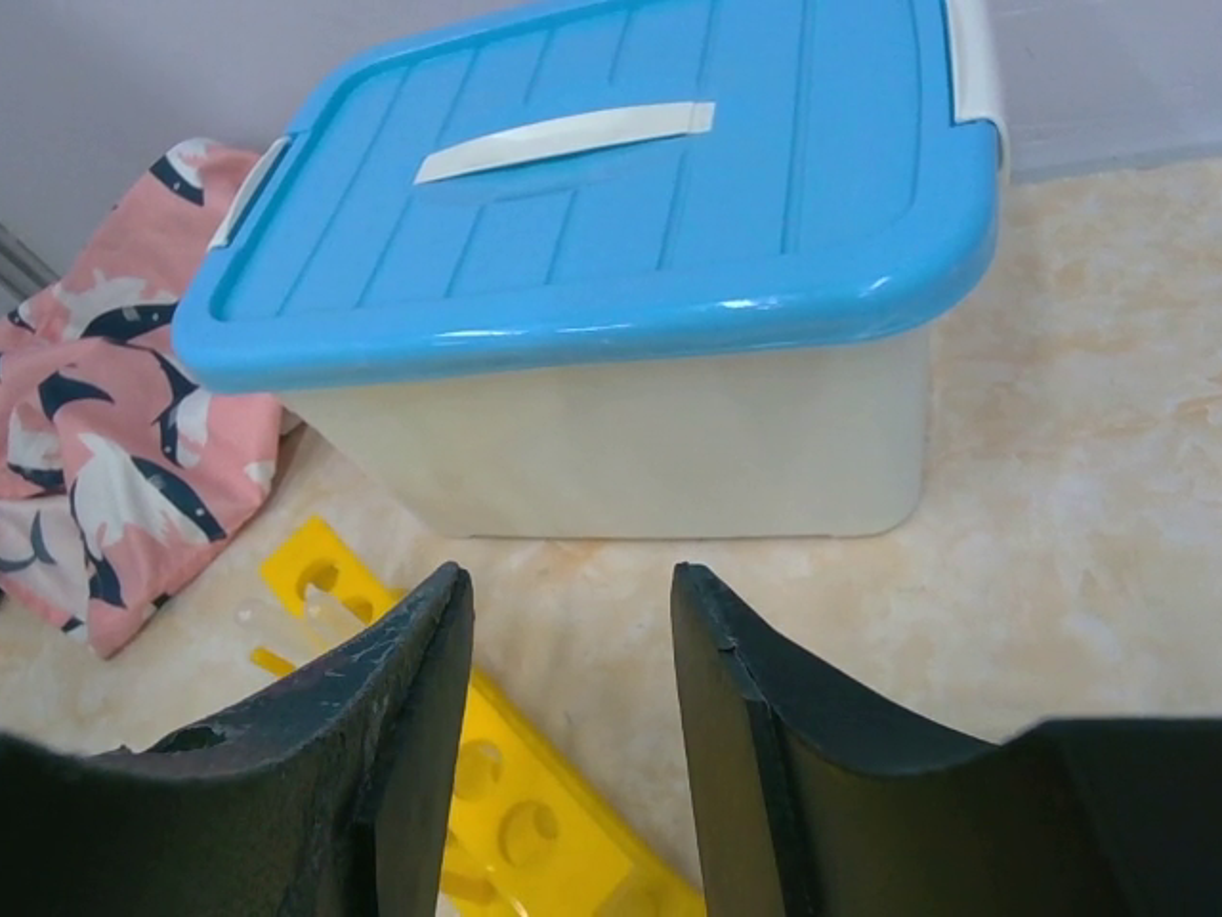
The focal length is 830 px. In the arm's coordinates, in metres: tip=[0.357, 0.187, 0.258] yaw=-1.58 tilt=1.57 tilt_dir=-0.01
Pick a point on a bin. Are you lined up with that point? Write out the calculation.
Bin: pixel (600, 243)
Spot straight below the gripper: (785, 888)
Gap right in the image ≈ -0.012 m
Gap up in the image ≈ 0.172 m
Image right, in the arm's axes = (cos(yaw), sin(yaw)) = (cos(-1.58), sin(-1.58)) = (-0.009, -1.000)
Image up, in the arm's axes = (-sin(yaw), cos(yaw)) = (1.000, -0.009)
Move = gap right · image right + gap up · image up = -0.012 · (-0.009, -1.000) + 0.172 · (1.000, -0.009) = (0.172, 0.010) m
Target = tip + move = (0.357, 0.187) + (0.172, 0.010) = (0.529, 0.197) m
Length of the move = √(0.172² + 0.010²) = 0.172 m
Lined up (within 0.02 m)? 0.172 ≥ 0.02, so no
